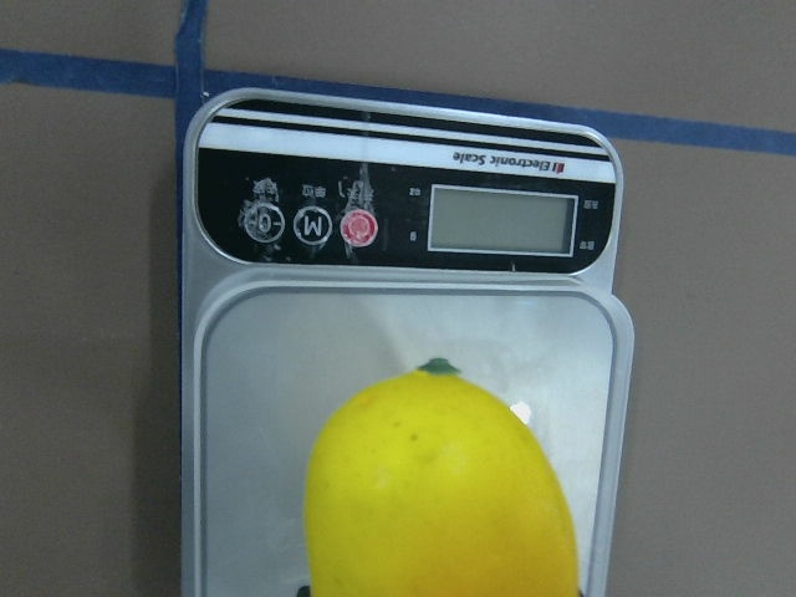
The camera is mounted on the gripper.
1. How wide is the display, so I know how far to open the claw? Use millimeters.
21 millimeters
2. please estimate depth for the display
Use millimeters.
194 millimeters
